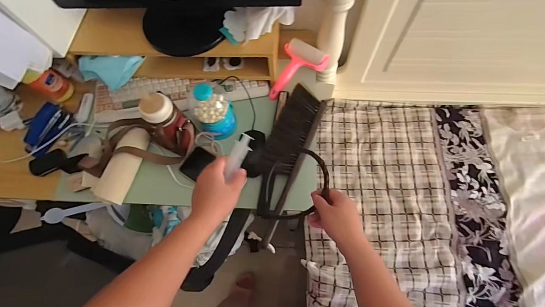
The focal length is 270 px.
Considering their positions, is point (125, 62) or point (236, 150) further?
point (125, 62)

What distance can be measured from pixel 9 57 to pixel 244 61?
0.456 metres

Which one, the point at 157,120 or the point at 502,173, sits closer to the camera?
the point at 157,120

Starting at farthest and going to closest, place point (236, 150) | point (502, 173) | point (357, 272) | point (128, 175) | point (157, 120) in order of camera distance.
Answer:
point (502, 173)
point (128, 175)
point (157, 120)
point (236, 150)
point (357, 272)

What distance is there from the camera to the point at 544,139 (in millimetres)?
813

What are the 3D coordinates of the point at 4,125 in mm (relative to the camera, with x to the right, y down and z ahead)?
(-661, -69, 662)

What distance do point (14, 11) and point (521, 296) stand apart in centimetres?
127.1

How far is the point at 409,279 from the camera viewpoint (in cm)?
68.7

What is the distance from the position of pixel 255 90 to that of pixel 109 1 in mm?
410

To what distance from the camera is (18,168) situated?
2.353ft

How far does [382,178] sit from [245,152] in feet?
1.697

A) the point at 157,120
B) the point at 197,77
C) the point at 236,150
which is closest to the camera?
the point at 236,150

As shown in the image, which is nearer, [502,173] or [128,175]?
[128,175]

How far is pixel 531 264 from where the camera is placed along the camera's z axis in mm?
694

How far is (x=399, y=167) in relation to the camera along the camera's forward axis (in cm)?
80.2

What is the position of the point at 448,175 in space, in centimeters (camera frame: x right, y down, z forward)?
(51.4, 6.5, 78.5)

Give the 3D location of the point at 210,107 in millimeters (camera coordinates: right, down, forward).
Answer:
(-135, -99, 583)

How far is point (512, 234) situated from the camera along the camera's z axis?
0.731 meters

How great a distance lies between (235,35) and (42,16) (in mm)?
389

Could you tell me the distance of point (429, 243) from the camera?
73.2 centimetres

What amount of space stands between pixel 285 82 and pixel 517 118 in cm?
76.8

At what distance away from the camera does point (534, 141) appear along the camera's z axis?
0.814m

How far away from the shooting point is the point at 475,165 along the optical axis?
792mm
